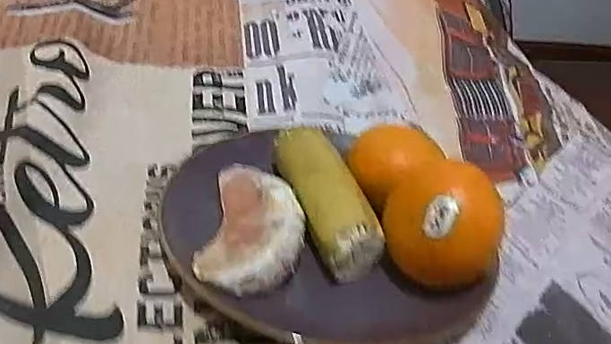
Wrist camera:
Suppose I rotate this shot 90° clockwise to make it portrait. Will the orange seen at (446, 209) sit higher or lower in the frame than the peeled citrus segment seen at (252, 253)?
(A) lower (B) higher
Answer: A
Measuring horizontal pixel position from the image's left edge, is the orange seen at (446, 209) farther from that edge than the peeled citrus segment seen at (252, 253)?
(A) yes (B) no
Answer: A
